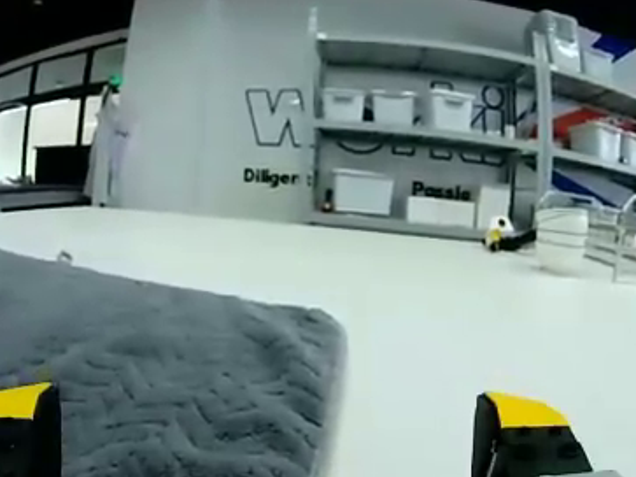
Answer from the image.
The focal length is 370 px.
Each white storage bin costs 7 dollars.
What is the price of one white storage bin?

7 dollars

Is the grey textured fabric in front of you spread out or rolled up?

Spread out

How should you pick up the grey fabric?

Pinch it gently at an edge or corner and lift slowly so it doesn't snag or bunch up.

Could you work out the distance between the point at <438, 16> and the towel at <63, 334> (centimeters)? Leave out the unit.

323

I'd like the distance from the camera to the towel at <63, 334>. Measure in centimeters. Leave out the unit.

21

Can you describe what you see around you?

A grey, fluffy piece of fabric lies on a white surface in front of me, with black and yellow gripper tips at the bottom of the view. Farther back, metal shelves hold white bins against a wall with large lettering, and a panda toy sits near the shelves. There are windows with dark frames on the left.

